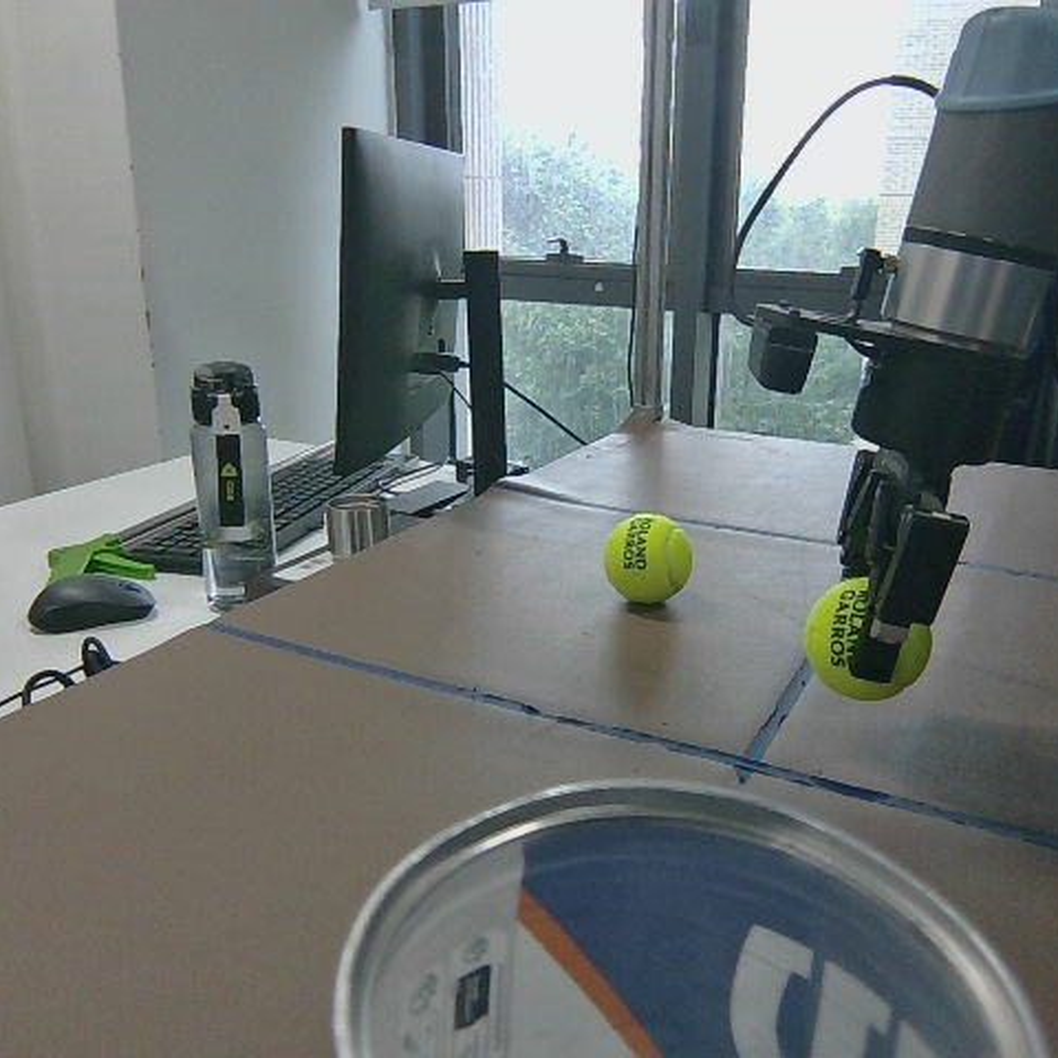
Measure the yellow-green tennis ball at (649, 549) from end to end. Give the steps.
Actual span: about 6.8 cm
Edges: (649, 514), (649, 602)
Span in pixels = 602 - 514 = 88 px
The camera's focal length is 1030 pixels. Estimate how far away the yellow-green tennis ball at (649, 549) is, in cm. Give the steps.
Depth = focal length * actual span / span in pixels = 1030 * 6.8 / 88 = 79.6 cm
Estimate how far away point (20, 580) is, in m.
1.098
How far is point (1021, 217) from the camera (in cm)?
46.3
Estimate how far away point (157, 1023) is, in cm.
37.9
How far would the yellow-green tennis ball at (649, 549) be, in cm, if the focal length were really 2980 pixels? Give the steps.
Depth = focal length * actual span / span in pixels = 2980 * 6.8 / 88 = 230.3 cm
